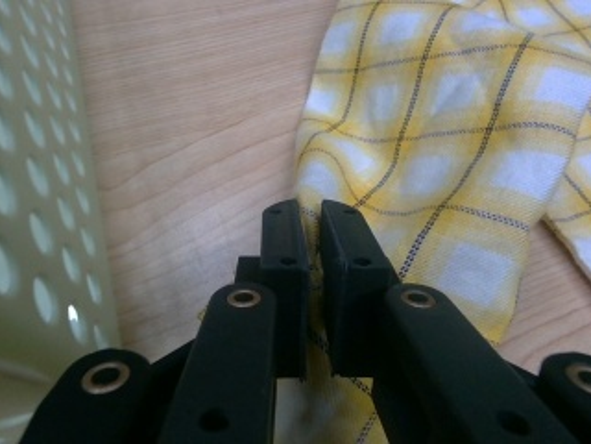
Q: Give the depth of the spot at <119, 250> relative to the camera.
A: 13.5 centimeters.
Q: So how far away from us is the spot at <141, 134> in this picture?
A: 15.9 centimeters.
Q: What is the true 3D distance from the spot at <67, 382> to the spot at <52, 132>?
A: 7.9 centimeters.
Q: Which lies at the greater depth: the spot at <56, 291> or the spot at <207, 422>?
A: The spot at <56, 291>.
Q: Is the spot at <67, 382> nearer than 10 centimeters to the camera or not? (Y/N)
A: Y.
Q: What's the camera depth reading for the spot at <255, 111>?
A: 16.8 centimeters.
Q: i need the depth for the spot at <52, 132>
A: 10.7 centimeters.
